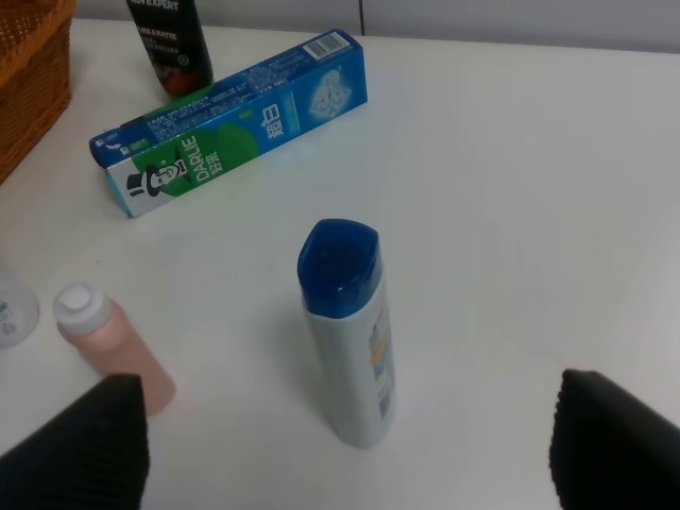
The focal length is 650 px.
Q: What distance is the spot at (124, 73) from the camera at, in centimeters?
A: Approx. 64.9 cm.
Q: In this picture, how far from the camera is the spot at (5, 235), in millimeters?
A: Approx. 508 mm.
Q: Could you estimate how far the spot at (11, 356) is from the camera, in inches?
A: Approx. 17.0 in.
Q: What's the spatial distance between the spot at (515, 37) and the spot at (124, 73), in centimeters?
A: Approx. 38.5 cm.
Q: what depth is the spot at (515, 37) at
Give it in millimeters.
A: Approx. 631 mm.
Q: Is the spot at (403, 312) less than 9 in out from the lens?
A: Nope.
